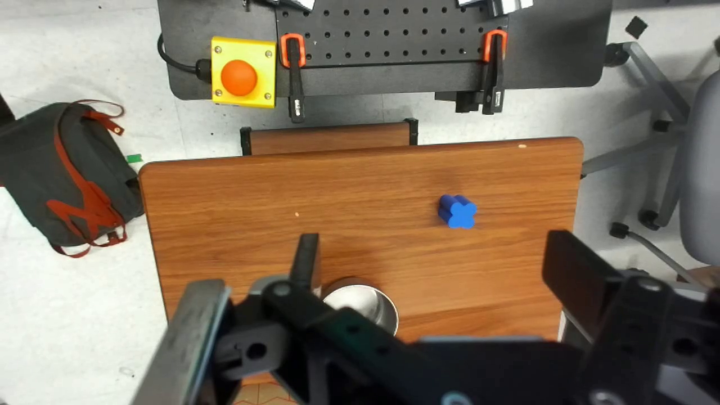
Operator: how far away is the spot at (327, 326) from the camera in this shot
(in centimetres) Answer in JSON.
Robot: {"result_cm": 9.2}
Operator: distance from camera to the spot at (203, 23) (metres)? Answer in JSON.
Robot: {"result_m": 0.484}
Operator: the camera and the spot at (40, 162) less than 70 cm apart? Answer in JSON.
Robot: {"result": false}
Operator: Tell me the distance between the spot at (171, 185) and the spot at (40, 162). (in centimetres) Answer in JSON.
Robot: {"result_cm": 80.8}
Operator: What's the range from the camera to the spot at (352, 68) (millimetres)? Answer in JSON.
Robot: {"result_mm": 518}
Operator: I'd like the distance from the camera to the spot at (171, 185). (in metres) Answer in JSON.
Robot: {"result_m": 0.514}
